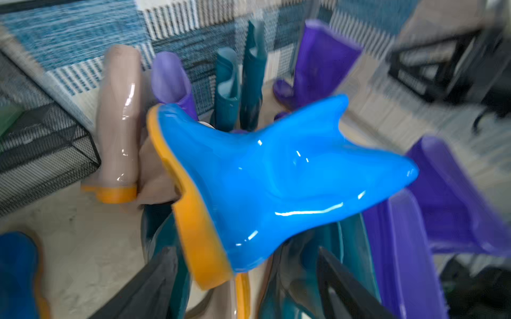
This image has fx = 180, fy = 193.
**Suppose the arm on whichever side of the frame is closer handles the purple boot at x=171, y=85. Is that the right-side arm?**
no

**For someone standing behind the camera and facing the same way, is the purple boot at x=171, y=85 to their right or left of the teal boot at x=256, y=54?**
left

